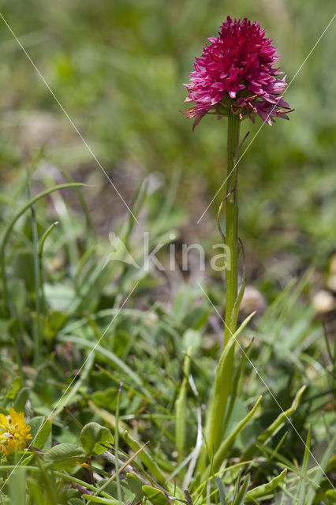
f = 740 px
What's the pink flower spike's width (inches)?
1.0in
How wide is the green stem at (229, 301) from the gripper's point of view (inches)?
0.1in
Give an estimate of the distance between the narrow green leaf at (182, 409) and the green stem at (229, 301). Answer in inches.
1.7in
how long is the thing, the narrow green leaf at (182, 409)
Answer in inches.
1.5in
